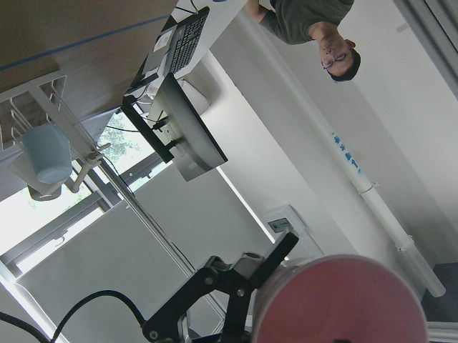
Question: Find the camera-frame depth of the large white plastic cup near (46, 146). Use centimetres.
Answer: It's 56.8 centimetres away.

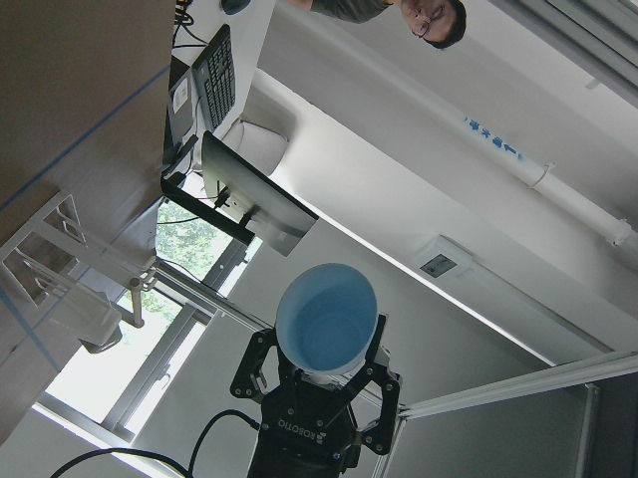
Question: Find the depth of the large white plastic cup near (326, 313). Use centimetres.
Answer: It's 38.0 centimetres away.

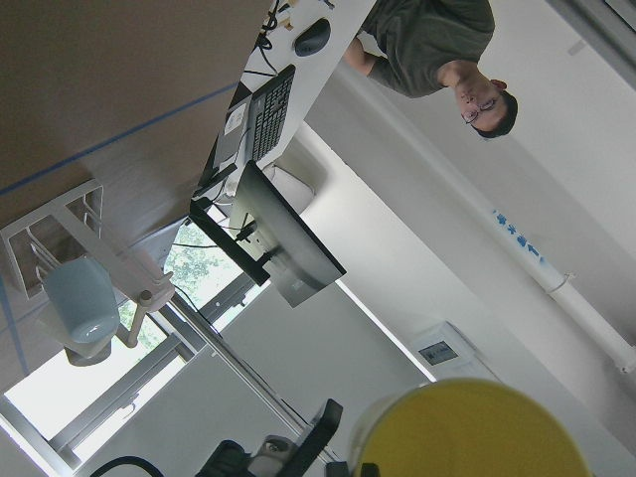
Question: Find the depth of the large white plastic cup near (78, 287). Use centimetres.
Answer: It's 54.9 centimetres away.

